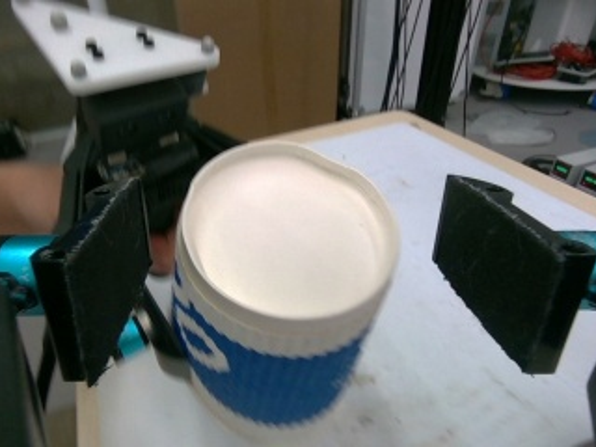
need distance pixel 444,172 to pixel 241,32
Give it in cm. I get 152.2 centimetres.
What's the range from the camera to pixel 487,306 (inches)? I'd estimate 3.6 inches.
